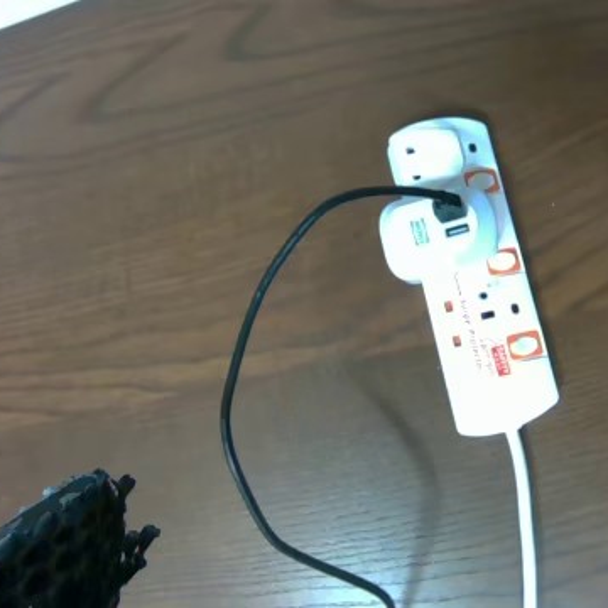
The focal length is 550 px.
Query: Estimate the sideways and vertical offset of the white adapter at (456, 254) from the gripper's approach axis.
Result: Move the gripper 46 millimetres to the right and 38 millimetres down.
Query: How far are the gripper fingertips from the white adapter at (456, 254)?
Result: Distance is 241 millimetres.
